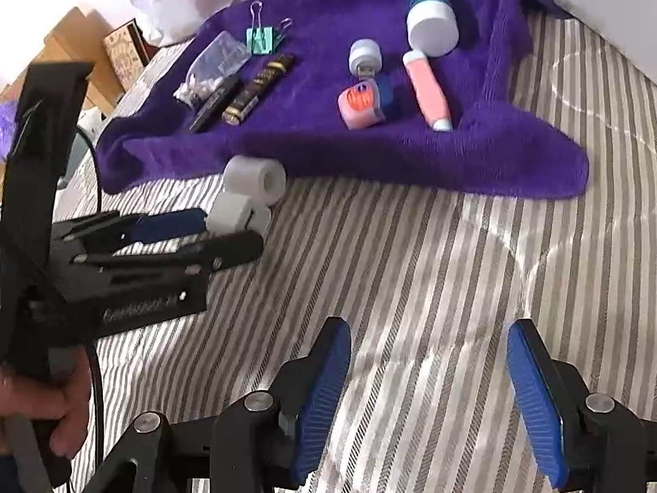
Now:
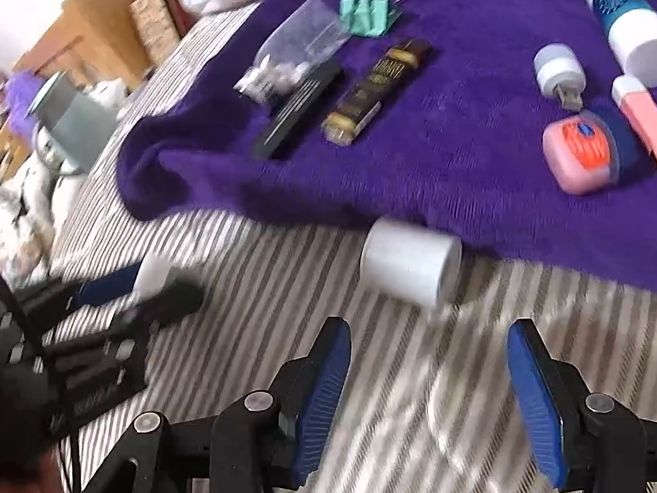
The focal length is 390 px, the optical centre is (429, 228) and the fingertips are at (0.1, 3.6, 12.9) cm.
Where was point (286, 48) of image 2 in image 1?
[206, 68]
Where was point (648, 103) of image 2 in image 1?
[421, 65]
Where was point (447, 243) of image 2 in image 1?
[266, 161]
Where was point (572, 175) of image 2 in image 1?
[349, 117]
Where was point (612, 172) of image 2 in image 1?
[375, 110]
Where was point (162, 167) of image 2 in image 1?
[125, 151]
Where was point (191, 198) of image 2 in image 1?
[144, 172]
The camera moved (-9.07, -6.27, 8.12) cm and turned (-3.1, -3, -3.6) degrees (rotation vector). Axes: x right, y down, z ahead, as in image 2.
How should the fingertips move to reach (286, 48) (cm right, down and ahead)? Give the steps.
Same point in image 1: (206, 68)
Lens distortion: too large to triangulate
Depth by eye ≈ 21.5 cm
Right of the camera ≈ -9.0 cm
Down from the camera ≈ -11.3 cm
Offset = (right, down, depth) − fingertips = (-9.0, -11.3, 21.5) − (0.1, 3.6, 12.9) = (-9.1, -14.9, 8.6) cm
Would closing now pinch that exact spot? no
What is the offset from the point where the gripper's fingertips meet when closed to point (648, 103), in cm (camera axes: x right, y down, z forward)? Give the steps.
Same point in image 1: (421, 65)
Lens distortion: too large to triangulate
Depth by eye ≈ 16.0 cm
Right of the camera ≈ 10.6 cm
Down from the camera ≈ -6.1 cm
Offset = (right, down, depth) − fingertips = (10.6, -6.1, 16.0) − (0.1, 3.6, 12.9) = (10.5, -9.7, 3.1) cm
Would closing now pinch that exact spot? no
